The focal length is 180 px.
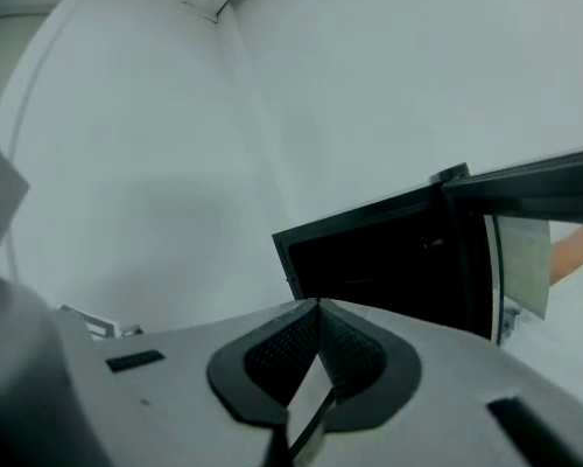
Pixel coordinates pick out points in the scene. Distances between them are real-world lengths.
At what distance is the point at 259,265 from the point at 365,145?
25.60 inches

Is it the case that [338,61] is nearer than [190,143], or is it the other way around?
[338,61]

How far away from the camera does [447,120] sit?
13.72 inches

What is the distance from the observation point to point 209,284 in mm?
617

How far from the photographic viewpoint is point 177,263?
1.818 feet

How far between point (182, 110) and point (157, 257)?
605 millimetres

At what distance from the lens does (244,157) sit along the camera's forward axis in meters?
0.822

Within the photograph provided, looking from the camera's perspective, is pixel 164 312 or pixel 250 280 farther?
pixel 250 280

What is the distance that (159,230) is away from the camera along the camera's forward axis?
20.68 inches

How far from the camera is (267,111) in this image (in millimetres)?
702

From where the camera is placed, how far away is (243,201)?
78.1 centimetres

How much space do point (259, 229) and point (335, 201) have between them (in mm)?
376

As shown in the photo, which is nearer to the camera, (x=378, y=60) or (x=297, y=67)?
(x=378, y=60)

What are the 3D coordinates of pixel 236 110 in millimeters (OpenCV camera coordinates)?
(-316, -644, 803)

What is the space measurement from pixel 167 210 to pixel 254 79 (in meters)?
0.733

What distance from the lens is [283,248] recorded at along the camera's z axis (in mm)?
420

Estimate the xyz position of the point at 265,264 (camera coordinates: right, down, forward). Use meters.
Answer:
(-0.121, 0.142, 0.811)

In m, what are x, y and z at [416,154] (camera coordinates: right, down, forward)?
(0.396, -0.248, 0.439)

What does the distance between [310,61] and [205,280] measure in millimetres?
951

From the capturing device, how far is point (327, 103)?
21.62 inches

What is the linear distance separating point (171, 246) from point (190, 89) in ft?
2.362
